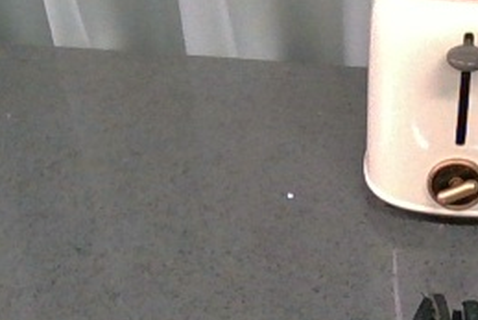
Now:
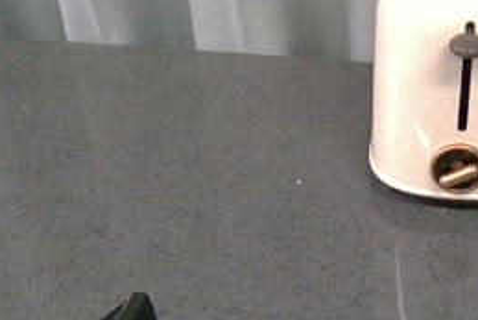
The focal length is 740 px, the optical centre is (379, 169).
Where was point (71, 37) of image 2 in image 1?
[57, 42]
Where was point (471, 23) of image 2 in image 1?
[470, 34]
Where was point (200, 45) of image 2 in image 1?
[190, 49]
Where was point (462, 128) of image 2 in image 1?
[460, 143]
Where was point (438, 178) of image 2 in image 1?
[435, 194]
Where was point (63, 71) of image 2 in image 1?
[49, 77]
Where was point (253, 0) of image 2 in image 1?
[245, 4]
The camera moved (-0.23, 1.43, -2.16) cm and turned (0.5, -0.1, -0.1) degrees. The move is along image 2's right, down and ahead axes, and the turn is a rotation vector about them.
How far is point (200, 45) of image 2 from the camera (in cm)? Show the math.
Match in image 1: (190, 49)
Lens distortion: small
Corrected for the turn = (190, 49) rotated by (-0.5, 0.1, 0.1) degrees = (192, 55)
Disparity in y = 55 - 45 = 10 px
Pixels from centre = 55 - 169 = -114 px
Depth = (focal length * move down - pixels from centre * move ahead) / disparity = (740 * 1.43 - (-114) * (-2.16)) / 10 = (1058.2 - 246.24) / 10 = 811.96 / 10 = 81.2 cm
